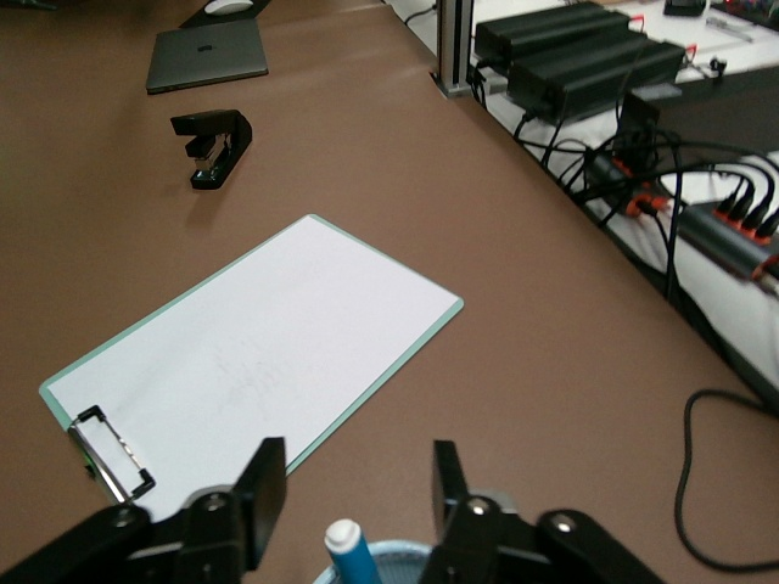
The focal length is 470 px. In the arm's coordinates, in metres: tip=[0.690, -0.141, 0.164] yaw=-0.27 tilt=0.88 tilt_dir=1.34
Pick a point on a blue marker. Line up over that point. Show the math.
Blue marker: at (354, 556)
Where the gripper would land: (388, 581)
Error right in the image ≈ -0.001 m
Error up in the image ≈ -0.028 m (as if seen from straight overhead; perspective puts the point's pixel above the landing spot)
Image right, in the arm's axes = (cos(yaw), sin(yaw)) = (cos(-0.27), sin(-0.27)) = (0.964, -0.267)
Image up, in the arm's axes = (-sin(yaw), cos(yaw)) = (0.267, 0.964)
Move = error right · image right + error up · image up = -0.001 · (0.964, -0.267) + (-0.028) · (0.267, 0.964) = (-0.008, -0.027) m
Goal = tip + move = (0.690, -0.141) + (-0.008, -0.027) = (0.682, -0.168) m
Distance to move = √((-0.008)² + (-0.027)²) = 0.028 m
Lined up already (within 0.02 m)? 0.028 ≥ 0.02, so no
